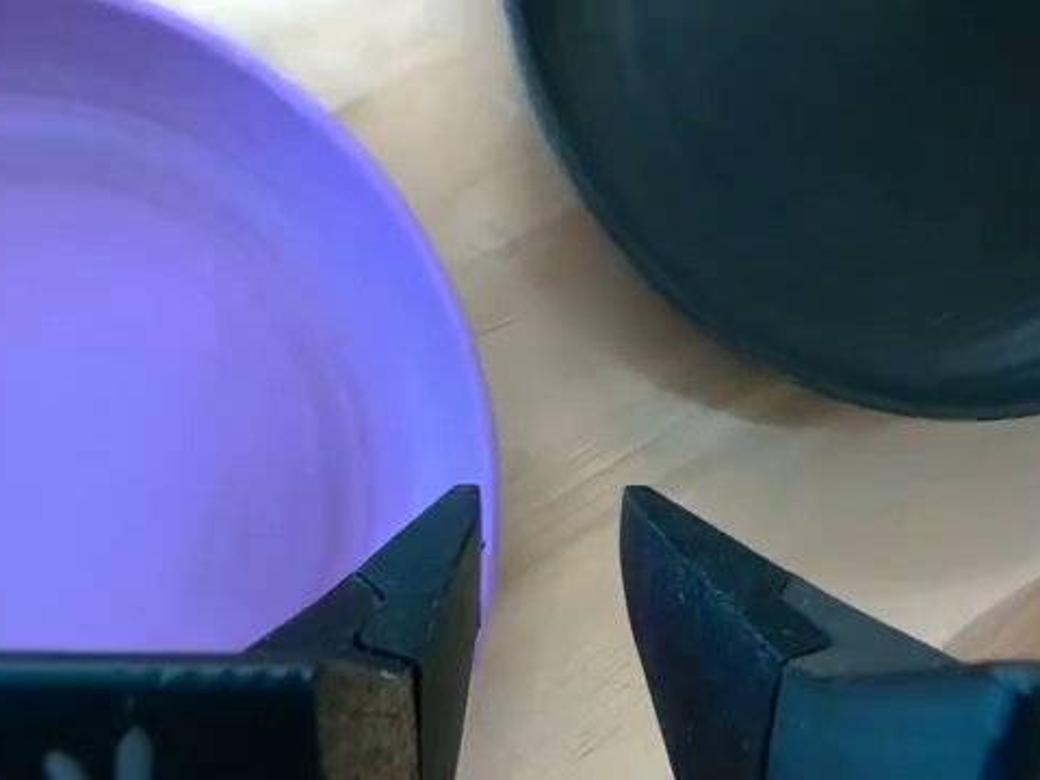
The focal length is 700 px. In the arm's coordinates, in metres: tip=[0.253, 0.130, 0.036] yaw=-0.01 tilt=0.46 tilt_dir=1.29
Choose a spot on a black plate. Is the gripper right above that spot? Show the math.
Black plate: pixel (874, 172)
Spot straight below the gripper: (515, 502)
Offset right in the picture ~ 0.086 m
Offset up in the picture ~ 0.077 m
Picture right, in the arm's axes = (cos(yaw), sin(yaw)) = (cos(-0.01), sin(-0.01)) = (1.000, -0.010)
Picture up, in the arm's axes = (-sin(yaw), cos(yaw)) = (0.010, 1.000)
Move = offset right * picture right + offset up * picture up = 0.086 * (1.000, -0.010) + 0.077 * (0.010, 1.000) = (0.087, 0.076) m
New position = tip + move = (0.253, 0.130) + (0.087, 0.076) = (0.340, 0.206) m
Length of the move = sqrt(0.087**2 + 0.076**2) = 0.116 m
Lined up (within 0.02 m)? 0.116 >= 0.02, so no
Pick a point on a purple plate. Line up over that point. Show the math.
Purple plate: pixel (141, 399)
Spot straight below the gripper: (515, 502)
Offset right in the picture ~ -0.077 m
Offset up in the picture ~ 0.022 m
Picture right, in the arm's axes = (cos(yaw), sin(yaw)) = (cos(-0.01), sin(-0.01)) = (1.000, -0.010)
Picture up, in the arm's axes = (-sin(yaw), cos(yaw)) = (0.010, 1.000)
Move = offset right * picture right + offset up * picture up = -0.077 * (1.000, -0.010) + 0.022 * (0.010, 1.000) = (-0.077, 0.023) m
New position = tip + move = (0.253, 0.130) + (-0.077, 0.023) = (0.176, 0.153) m
Length of the move = sqrt((-0.077)**2 + 0.023**2) = 0.080 m
Lined up to begin with (within 0.02 m)? 0.080 >= 0.02, so no
